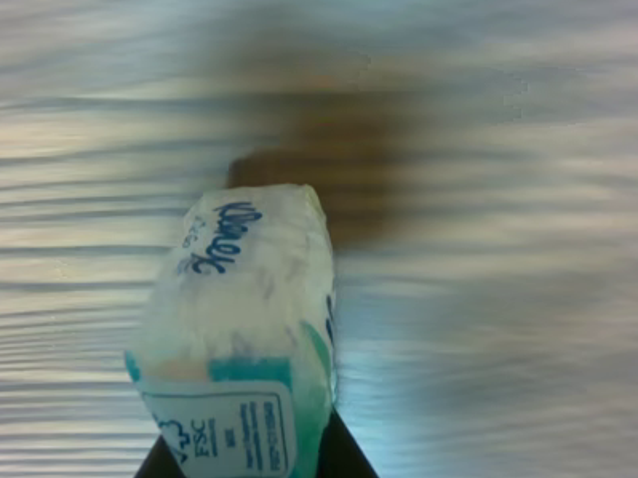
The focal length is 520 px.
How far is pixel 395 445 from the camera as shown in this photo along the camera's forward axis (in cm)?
14.0

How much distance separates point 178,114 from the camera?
113 millimetres

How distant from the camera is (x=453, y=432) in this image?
0.455 ft

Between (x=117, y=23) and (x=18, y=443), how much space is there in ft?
0.385

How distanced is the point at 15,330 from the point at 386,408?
0.099 metres

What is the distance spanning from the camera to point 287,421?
0.199ft

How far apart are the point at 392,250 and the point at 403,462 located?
0.198 feet

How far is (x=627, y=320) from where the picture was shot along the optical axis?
0.424ft

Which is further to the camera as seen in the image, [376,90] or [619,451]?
[619,451]

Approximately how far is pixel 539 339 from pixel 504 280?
0.72 inches

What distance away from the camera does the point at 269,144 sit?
0.115 metres

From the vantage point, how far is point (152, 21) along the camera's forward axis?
0.107 m

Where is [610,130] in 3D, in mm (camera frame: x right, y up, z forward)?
(62, 23, 115)

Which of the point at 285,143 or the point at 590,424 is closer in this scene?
the point at 285,143

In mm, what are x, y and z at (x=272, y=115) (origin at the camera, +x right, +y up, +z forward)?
(-10, 27, 114)

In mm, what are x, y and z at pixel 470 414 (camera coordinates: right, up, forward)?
(39, -45, 137)

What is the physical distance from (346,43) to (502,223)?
0.053m

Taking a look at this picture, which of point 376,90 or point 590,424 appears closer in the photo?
point 376,90

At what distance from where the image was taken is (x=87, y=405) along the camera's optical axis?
13.6 centimetres

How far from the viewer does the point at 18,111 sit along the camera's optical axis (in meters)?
0.112

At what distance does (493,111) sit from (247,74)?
0.176ft
